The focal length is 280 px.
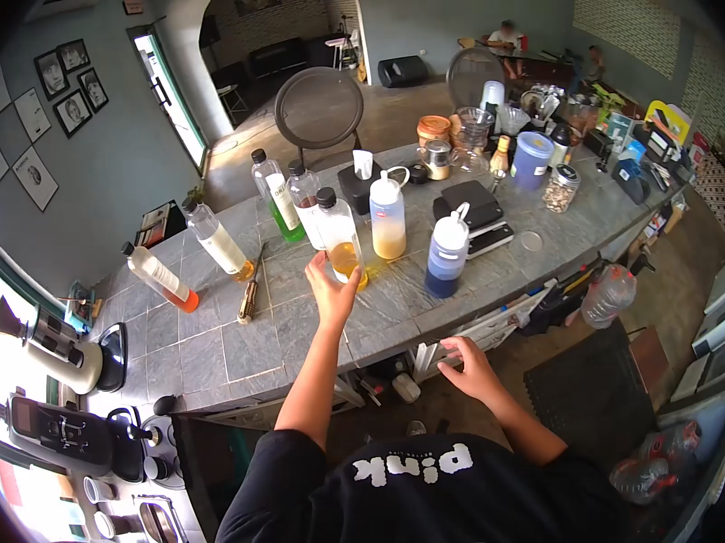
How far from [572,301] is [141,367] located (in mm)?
1698

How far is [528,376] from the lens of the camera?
1.274m

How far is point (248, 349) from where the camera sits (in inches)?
23.04

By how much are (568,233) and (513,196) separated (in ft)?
0.681

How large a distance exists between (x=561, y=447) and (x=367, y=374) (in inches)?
40.56

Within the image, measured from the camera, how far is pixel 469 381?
39.7 centimetres

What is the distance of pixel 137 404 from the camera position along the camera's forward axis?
0.515 meters

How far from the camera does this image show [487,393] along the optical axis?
0.376 meters

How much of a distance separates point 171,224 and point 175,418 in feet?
3.834

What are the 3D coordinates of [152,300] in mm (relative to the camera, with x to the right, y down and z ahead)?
(-671, 92, 697)

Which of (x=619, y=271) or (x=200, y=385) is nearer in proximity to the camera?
(x=200, y=385)

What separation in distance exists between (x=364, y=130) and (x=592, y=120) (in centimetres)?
208.8

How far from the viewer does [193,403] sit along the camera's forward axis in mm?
526

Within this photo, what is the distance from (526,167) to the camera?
698 millimetres

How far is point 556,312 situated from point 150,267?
4.750 feet

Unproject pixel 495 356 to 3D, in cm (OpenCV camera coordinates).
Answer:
(74.9, 48.1, 138.6)

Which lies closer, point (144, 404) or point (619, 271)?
point (144, 404)

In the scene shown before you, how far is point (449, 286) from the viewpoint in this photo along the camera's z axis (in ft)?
1.793

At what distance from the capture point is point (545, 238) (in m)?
0.639

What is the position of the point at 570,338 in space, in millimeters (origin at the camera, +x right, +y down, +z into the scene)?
(1277, 414, 1313)
